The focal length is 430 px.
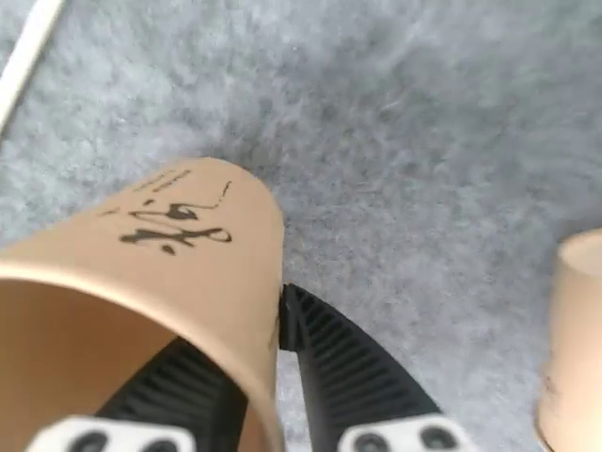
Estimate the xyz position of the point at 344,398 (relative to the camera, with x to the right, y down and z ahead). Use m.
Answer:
(0.010, 0.036, 0.088)

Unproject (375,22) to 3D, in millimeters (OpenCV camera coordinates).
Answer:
(31, -78, 169)

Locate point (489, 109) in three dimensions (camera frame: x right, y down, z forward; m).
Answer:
(0.081, -0.047, 0.181)

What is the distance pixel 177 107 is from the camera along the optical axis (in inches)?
7.29

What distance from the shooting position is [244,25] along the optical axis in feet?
0.559

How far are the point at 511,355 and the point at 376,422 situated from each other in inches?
7.62

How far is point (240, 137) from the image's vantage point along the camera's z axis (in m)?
0.190

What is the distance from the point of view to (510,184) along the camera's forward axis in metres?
0.194

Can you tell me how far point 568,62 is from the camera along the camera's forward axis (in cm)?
17.3

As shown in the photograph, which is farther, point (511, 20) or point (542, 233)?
point (542, 233)

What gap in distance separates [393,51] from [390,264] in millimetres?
100

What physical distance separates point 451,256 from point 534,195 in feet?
0.153

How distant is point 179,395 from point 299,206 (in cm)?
12.7

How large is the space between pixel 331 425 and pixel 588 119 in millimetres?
175

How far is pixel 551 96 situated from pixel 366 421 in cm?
16.1

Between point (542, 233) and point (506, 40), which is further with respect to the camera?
point (542, 233)

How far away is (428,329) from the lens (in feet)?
0.767

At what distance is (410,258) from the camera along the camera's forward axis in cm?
21.5

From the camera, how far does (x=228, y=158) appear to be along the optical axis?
0.639 ft

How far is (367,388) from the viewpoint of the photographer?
90 millimetres
